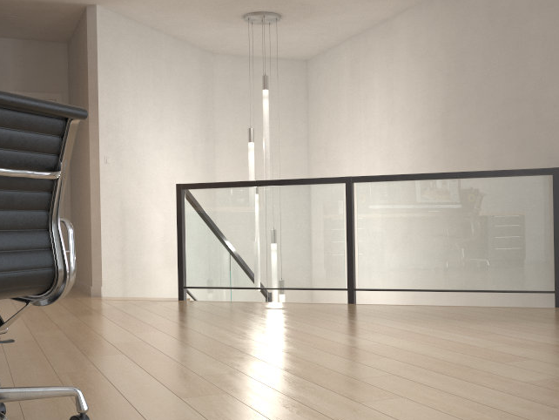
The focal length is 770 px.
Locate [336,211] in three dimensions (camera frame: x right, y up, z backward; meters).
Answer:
(0.45, -0.01, -6.12)

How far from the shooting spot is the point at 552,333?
4.20 metres

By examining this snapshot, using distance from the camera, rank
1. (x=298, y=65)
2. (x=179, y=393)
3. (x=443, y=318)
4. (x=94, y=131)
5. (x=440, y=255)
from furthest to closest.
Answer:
(x=298, y=65) > (x=94, y=131) > (x=440, y=255) > (x=443, y=318) > (x=179, y=393)

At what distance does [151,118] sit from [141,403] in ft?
18.4

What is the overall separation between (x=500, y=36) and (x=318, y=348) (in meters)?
3.48

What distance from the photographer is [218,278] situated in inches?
257

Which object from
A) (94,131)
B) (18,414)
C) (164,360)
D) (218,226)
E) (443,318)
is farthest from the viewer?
(94,131)

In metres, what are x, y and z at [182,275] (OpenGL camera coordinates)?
(-0.83, -0.56, -6.64)

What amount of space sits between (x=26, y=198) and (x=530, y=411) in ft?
5.63

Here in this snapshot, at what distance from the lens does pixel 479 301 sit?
646 cm

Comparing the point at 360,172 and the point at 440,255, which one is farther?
the point at 360,172

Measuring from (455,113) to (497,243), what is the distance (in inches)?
62.4

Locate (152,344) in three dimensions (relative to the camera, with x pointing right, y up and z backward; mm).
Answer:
(-679, -723, -4160)

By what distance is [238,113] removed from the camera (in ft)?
30.9

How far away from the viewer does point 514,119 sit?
19.8 feet

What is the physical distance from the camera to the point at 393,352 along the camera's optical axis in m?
3.71

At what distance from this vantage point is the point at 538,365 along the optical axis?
3.27 meters

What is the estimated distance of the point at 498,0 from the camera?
6.20 metres

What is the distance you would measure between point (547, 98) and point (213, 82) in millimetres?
4639

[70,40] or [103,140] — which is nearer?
[103,140]

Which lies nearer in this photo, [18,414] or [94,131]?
[18,414]

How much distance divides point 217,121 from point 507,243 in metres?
4.63

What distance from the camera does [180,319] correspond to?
5.28 m
